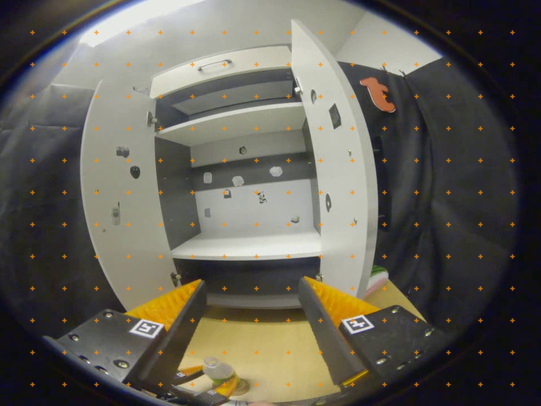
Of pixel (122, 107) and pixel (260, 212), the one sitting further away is pixel (260, 212).
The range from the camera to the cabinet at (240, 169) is 70.7cm.
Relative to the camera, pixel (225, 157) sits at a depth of 70.0cm.
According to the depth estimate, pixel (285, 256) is 49.6cm from the camera.
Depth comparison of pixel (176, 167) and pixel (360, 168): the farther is pixel (176, 167).
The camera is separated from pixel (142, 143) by 39.6cm.
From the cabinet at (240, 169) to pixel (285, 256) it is 42.2cm.
